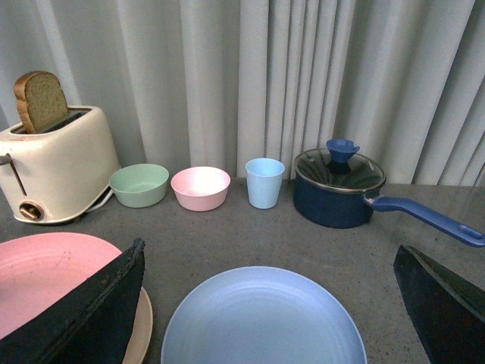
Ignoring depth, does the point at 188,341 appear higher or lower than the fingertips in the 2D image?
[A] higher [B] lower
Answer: B
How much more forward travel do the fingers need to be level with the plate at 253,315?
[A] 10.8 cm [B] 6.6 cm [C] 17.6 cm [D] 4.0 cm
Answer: C
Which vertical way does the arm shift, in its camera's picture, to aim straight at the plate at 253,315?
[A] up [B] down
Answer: B
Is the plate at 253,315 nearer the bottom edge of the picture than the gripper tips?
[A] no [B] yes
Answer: B
